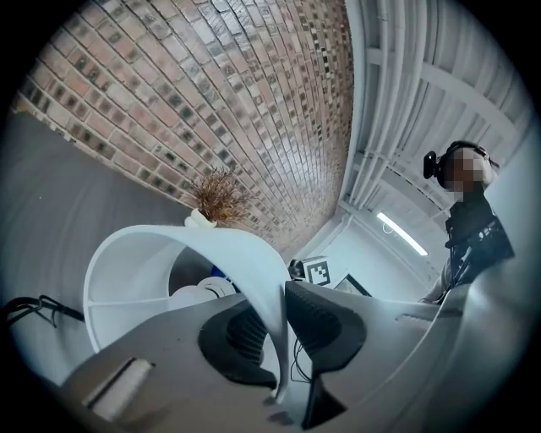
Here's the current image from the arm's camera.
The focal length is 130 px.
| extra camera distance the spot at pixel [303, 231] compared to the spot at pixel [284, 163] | 1.54 m |
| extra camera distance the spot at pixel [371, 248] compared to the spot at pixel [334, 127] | 1.74 m |
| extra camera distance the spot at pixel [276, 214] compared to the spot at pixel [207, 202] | 0.96 m |
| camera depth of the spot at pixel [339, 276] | 2.86 m |
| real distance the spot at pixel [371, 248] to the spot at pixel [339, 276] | 1.09 m |
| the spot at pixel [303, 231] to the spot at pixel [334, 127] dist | 1.86 m |
